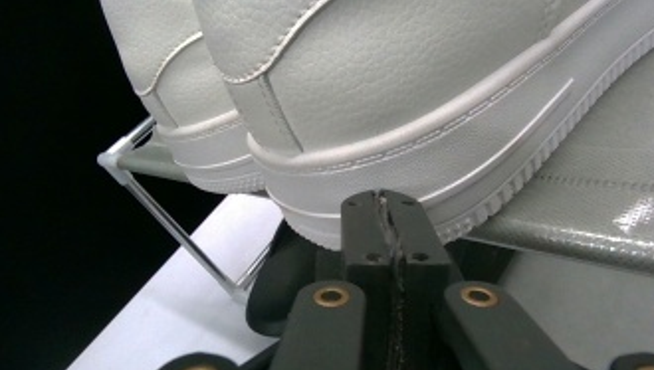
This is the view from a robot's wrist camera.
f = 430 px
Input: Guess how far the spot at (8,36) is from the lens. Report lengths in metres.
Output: around 0.925 metres
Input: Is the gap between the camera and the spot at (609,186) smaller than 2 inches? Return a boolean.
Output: false
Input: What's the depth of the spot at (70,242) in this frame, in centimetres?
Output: around 107.0 centimetres
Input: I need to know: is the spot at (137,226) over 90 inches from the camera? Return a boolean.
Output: false
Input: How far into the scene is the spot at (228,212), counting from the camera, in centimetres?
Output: around 57.2 centimetres
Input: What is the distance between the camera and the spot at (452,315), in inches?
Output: around 2.6 inches
